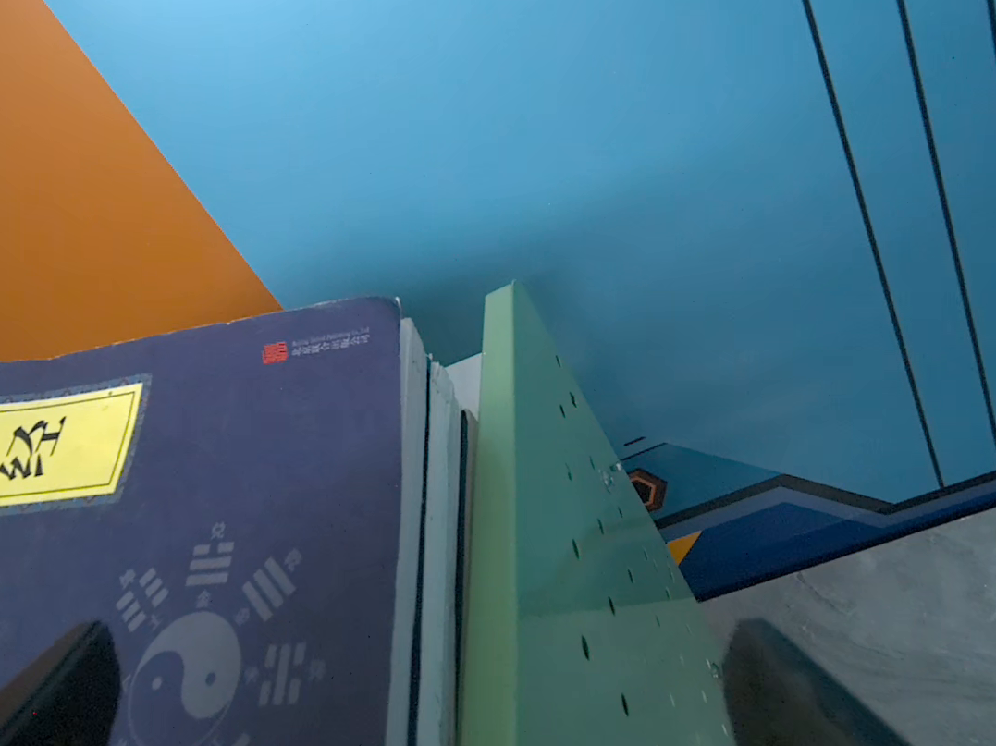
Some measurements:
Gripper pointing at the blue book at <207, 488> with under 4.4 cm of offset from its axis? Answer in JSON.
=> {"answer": false}
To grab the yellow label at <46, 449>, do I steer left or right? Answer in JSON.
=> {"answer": "left"}
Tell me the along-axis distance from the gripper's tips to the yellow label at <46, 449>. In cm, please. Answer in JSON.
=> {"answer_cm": 8.5}
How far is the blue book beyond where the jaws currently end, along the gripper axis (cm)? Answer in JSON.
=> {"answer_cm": 6.8}
